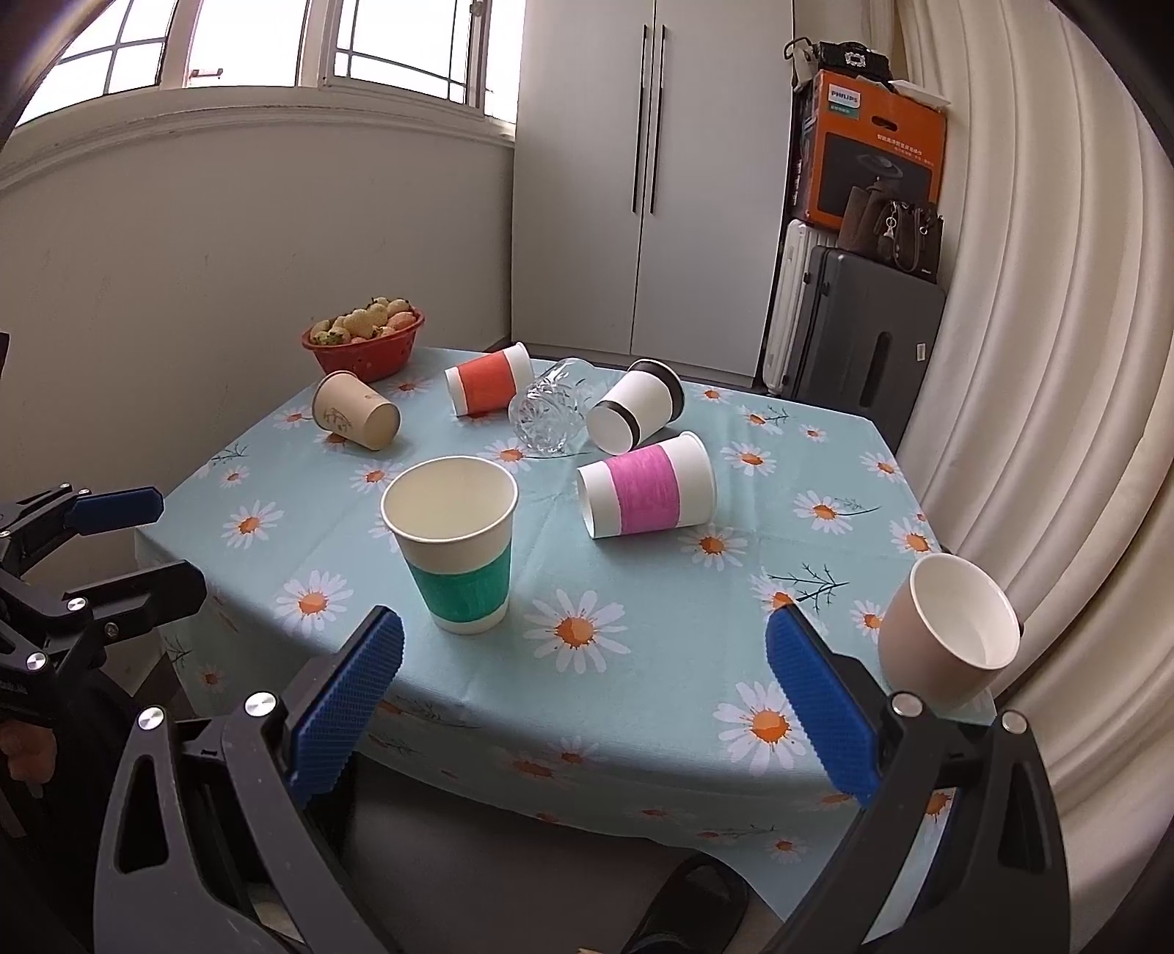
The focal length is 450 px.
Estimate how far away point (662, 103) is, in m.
1.137
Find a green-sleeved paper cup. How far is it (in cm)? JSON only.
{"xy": [456, 541], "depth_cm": 21.2}
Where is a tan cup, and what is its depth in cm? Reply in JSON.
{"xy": [356, 409], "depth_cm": 40.8}
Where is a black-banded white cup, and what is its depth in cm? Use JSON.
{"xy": [637, 413], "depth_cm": 42.2}
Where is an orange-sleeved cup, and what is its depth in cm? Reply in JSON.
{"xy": [489, 379], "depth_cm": 47.3}
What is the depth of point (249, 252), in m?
0.584
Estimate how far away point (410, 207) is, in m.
1.003
